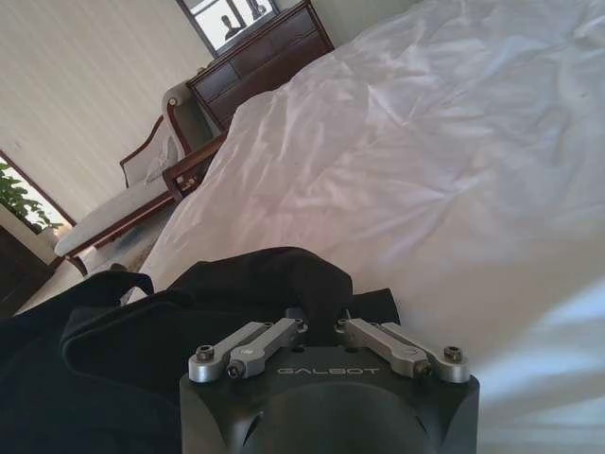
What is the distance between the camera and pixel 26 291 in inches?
160.79

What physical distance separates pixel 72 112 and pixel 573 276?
13.626 feet

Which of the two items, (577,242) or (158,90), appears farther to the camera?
(158,90)

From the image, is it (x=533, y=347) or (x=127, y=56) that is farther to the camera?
(x=127, y=56)

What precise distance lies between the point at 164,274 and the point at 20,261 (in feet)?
15.47

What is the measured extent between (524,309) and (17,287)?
5.00 m

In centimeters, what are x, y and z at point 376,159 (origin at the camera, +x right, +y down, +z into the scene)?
(10.4, -9.4, 49.0)

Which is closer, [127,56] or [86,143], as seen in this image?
[127,56]

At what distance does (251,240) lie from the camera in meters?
0.51

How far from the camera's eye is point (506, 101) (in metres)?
0.45

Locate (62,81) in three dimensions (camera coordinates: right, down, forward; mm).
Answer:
(-2149, -1360, 3355)

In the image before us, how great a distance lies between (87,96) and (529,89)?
3.88m

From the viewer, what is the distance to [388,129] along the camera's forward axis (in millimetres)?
573

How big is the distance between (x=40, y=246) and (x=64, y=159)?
57.65 inches

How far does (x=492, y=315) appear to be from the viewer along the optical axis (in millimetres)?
250

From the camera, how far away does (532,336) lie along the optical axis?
9.00 inches

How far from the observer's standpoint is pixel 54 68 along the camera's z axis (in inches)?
129.96

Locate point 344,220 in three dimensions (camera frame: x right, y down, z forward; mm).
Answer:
(53, -11, 423)

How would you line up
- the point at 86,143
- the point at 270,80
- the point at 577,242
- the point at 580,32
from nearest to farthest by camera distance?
the point at 577,242 < the point at 580,32 < the point at 270,80 < the point at 86,143

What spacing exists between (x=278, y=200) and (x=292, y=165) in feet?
0.38

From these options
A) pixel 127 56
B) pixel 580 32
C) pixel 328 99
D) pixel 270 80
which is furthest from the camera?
pixel 127 56

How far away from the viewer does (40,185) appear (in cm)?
382.4

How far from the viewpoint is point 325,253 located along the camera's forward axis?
0.40 m
